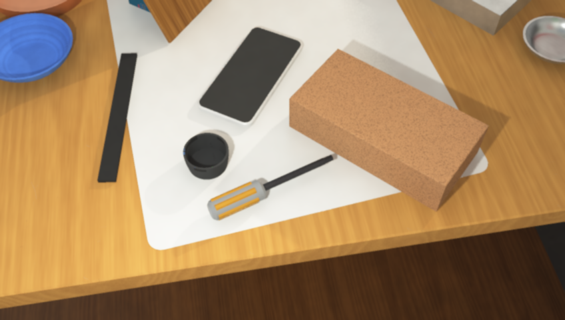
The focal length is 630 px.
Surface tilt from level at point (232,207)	53 deg
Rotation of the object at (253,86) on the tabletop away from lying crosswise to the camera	64 deg
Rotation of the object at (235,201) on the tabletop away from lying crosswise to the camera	28 deg
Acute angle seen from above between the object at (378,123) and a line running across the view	37 deg
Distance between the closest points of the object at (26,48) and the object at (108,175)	6 cm
